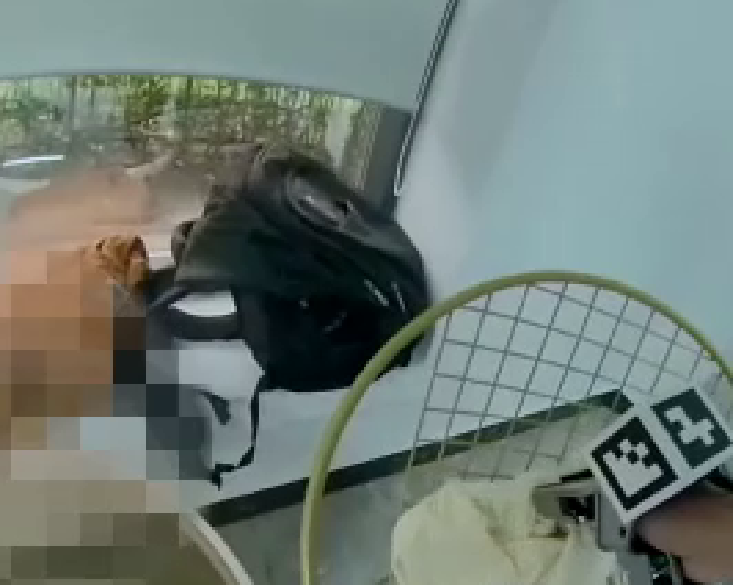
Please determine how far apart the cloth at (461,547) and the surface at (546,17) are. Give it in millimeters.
My estimate is 650 mm.
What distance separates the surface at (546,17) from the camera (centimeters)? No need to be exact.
Around 49 cm.
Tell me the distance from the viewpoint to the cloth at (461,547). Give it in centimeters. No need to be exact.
Approximately 34 cm.
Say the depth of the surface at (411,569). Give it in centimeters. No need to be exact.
It's 35 cm away.
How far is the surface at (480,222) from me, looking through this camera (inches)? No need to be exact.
I'd estimate 25 in.
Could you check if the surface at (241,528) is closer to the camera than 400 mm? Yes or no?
no
